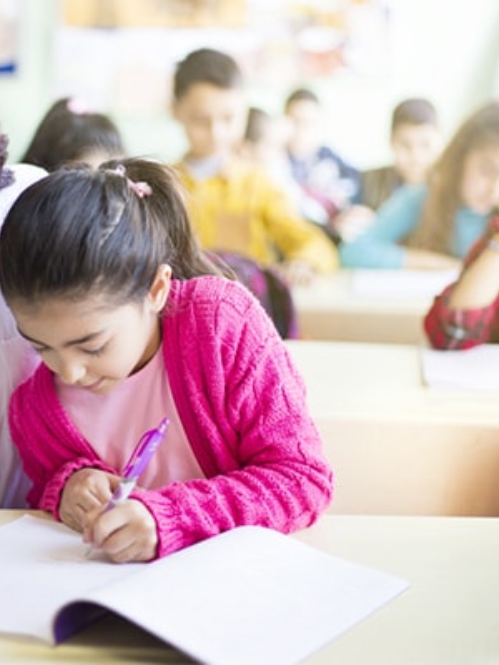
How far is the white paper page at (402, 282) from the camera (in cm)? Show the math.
Edges: (348, 281), (452, 282)
Physical size ≈ 25.2 cm
Size in pixels = √((452 − 348)² + (282 − 281)²) = 104 px
Focal length ≈ 1180 px
Depth = focal length × physical size ÷ size in pixels = 1180 × 25.2 ÷ 104 = 285.9 cm
